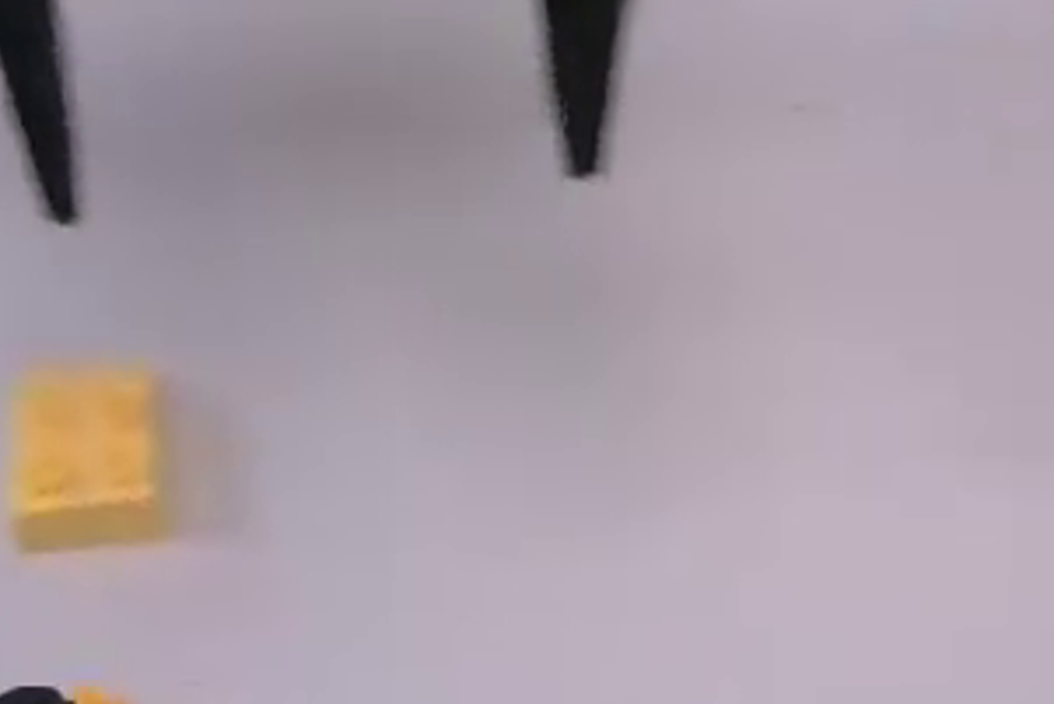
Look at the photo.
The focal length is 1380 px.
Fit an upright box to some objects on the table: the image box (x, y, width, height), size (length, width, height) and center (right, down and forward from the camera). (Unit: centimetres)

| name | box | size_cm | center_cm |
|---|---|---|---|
| yellow block | [11, 368, 157, 182] | [4.2, 3.1, 1.9] | [-10.1, 2.6, 34.5] |

